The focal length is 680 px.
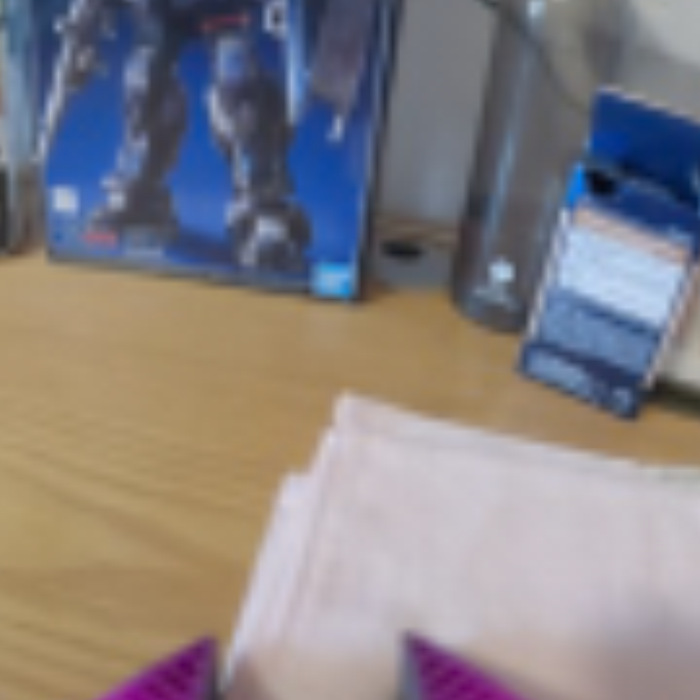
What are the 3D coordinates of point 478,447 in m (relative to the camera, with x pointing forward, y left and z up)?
(0.290, -0.056, -0.042)

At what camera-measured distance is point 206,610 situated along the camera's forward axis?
21.2cm

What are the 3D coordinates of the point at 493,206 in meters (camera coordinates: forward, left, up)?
(0.352, -0.077, 0.077)

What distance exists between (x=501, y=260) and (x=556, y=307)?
54 mm

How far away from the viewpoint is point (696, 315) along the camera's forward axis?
13.33 inches

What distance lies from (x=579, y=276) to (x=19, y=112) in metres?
0.317

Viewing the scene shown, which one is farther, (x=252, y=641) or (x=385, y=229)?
(x=385, y=229)

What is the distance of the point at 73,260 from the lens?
0.383 meters

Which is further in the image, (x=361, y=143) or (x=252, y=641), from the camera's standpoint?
(x=361, y=143)

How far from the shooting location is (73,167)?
34.6 cm

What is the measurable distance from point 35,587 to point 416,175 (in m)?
0.397

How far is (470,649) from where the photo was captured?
0.206m

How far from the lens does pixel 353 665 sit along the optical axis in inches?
7.73

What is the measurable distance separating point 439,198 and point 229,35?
0.811 feet

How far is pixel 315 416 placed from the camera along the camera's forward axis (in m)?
0.303

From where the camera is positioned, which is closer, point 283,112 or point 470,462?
point 470,462

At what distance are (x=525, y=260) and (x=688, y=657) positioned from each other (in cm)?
21.9

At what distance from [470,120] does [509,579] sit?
349 millimetres

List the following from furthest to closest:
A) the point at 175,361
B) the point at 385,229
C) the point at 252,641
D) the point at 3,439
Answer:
1. the point at 385,229
2. the point at 175,361
3. the point at 3,439
4. the point at 252,641

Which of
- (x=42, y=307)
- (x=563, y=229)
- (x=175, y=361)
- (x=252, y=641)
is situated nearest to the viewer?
(x=252, y=641)

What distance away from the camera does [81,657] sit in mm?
189

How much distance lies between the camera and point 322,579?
0.733 ft

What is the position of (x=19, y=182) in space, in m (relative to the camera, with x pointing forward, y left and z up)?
(0.367, 0.196, 0.103)
